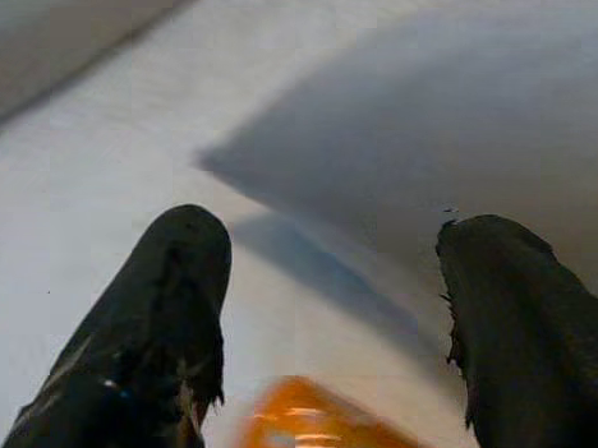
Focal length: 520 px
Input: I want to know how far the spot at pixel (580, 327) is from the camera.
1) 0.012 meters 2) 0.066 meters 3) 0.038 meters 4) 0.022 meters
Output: 2
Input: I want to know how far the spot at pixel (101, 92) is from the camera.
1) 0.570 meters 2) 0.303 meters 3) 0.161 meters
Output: 1
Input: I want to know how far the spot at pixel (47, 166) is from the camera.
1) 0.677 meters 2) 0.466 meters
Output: 2
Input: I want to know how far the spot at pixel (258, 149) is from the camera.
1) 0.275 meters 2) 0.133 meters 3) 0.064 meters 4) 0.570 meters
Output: 1
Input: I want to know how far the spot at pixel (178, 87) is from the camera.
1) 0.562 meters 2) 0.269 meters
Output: 1
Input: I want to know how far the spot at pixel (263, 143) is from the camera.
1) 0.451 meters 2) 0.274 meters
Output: 2
